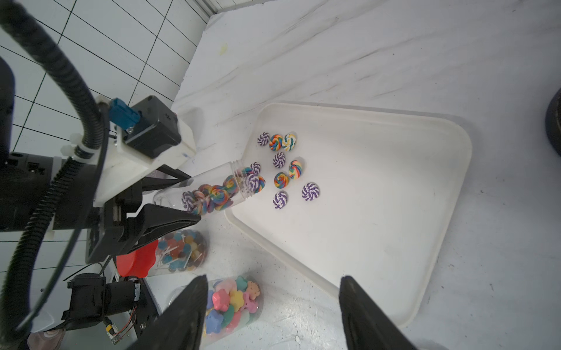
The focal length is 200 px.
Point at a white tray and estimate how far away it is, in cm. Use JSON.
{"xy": [379, 212], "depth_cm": 23.5}
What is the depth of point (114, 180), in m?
0.151
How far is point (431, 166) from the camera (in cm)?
21.8
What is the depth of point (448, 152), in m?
0.212
